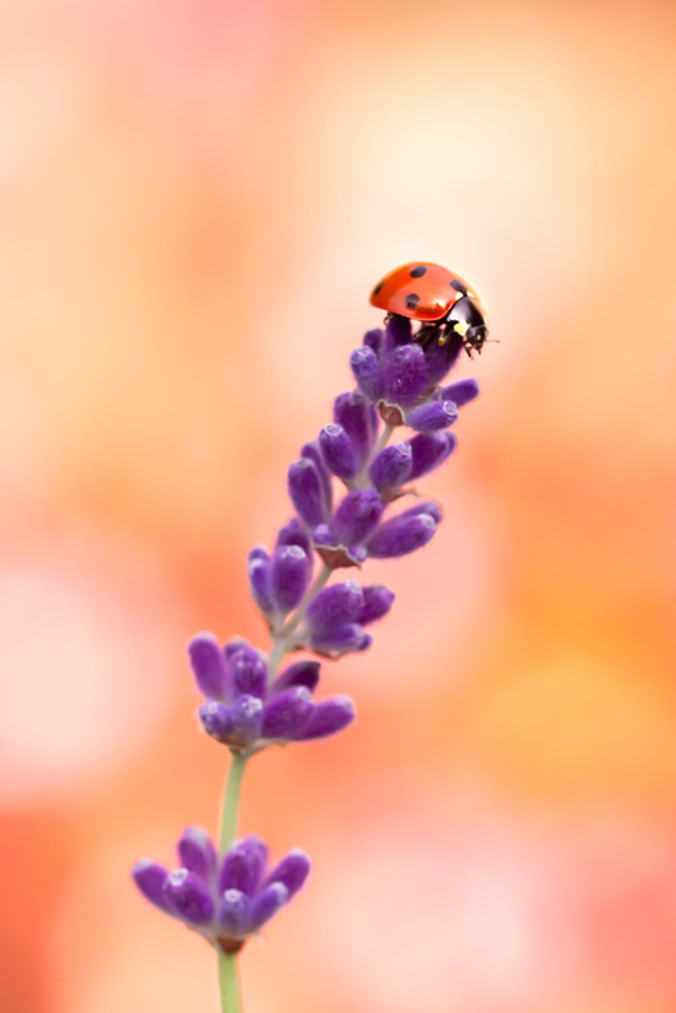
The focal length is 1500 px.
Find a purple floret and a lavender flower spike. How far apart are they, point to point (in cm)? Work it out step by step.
Purple floret: pixel (222, 887), depth ≈ 9.4 cm
Lavender flower spike: pixel (321, 598), depth ≈ 9.8 cm
Gap across the image ≈ 1.9 cm
Depth gap = 9.8 - 9.4 = 0.4 cm
Straight-line distance = √(gap across the image² + depth gap²) = √(1.9² + 0.4²) = 1.9 cm
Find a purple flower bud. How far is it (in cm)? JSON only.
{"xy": [356, 422], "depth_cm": 10.2}
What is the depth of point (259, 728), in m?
0.095
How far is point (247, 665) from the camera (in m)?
0.096
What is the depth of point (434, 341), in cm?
10.3
